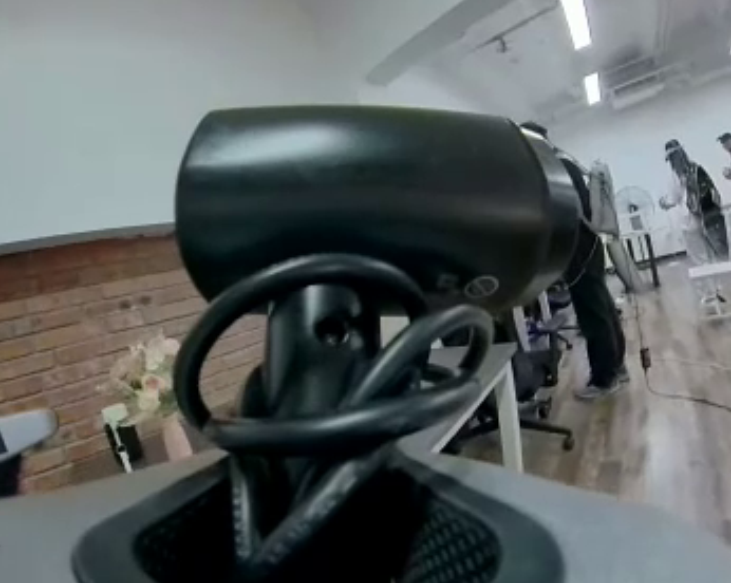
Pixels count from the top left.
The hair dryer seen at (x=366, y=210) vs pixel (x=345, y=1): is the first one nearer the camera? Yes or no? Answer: yes
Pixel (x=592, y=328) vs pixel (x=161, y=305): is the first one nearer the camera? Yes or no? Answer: no
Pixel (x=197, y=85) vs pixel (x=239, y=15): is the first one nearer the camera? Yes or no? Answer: yes
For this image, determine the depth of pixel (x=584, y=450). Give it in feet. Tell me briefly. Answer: About 4.5 ft.
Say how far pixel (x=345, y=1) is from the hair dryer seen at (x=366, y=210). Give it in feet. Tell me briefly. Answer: Around 7.0 ft.
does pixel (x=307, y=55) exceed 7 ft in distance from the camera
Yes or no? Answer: no
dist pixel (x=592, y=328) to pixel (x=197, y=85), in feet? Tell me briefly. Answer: About 8.1 ft apart.
